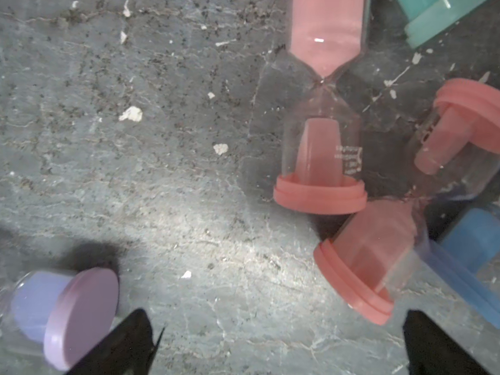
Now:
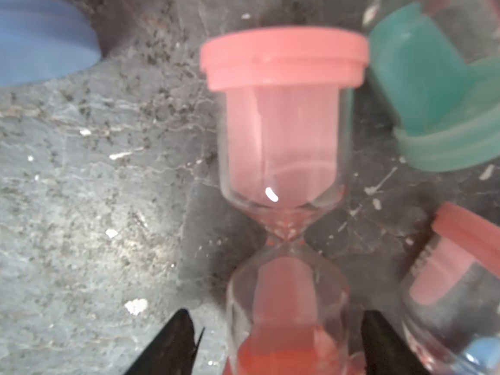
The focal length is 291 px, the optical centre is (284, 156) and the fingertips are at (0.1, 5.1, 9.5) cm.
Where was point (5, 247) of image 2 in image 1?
[149, 97]
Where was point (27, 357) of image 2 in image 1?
[151, 174]
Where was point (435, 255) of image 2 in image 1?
[437, 126]
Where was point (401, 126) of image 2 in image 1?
[408, 22]
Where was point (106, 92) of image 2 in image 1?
[218, 2]
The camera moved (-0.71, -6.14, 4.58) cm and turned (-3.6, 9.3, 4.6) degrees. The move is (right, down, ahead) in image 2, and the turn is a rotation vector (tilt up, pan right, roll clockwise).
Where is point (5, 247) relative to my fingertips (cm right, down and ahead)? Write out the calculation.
In image 1: (149, 97)
Lens distortion: small
Corrected for the turn = (149, 97) rotated by (3.6, -9.3, -4.6) degrees = (78, 85)
Parallax in y = 85 - 247 = -162 px
Pixels from centre = 85 - 156 = -71 px
Depth = (focal length × move down - pixels from centre × move ahead) / parallax = (291 × (-6.14) - (-71) × 4.58) / (-162) = (-1786.74 - (-325.18)) / (-162) = -1461.56 / (-162) = 9.0 cm
Right of the camera ≈ -8.7 cm
Down from the camera ≈ 2.6 cm
From the fingertips = (right, down, depth) - fingertips = (-8.7, 2.6, 9.0) - (0.1, 5.1, 9.5) = (-8.8, -2.5, -0.5) cm
Would the fingertips close on that exact spot? no
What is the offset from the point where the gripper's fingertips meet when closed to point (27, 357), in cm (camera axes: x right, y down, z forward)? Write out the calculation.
In image 1: (151, 174)
Lens distortion: small
Corrected for the turn = (151, 174) rotated by (3.6, -9.3, -4.6) degrees = (91, 170)
Parallax in y = 170 - 357 = -187 px
Pixels from centre = 170 - 156 = 14 px
Depth = (focal length × move down - pixels from centre × move ahead) / parallax = (291 × (-6.14) - 14 × 4.58) / (-187) = (-1786.74 - 64.12) / (-187) = -1850.86 / (-187) = 9.9 cm
Right of the camera ≈ -8.8 cm
Down from the camera ≈ 6.4 cm
From the fingertips = (right, down, depth) - fingertips = (-8.8, 6.4, 9.9) - (0.1, 5.1, 9.5) = (-8.9, 1.3, 0.4) cm
Would the fingertips close on that exact spot? no
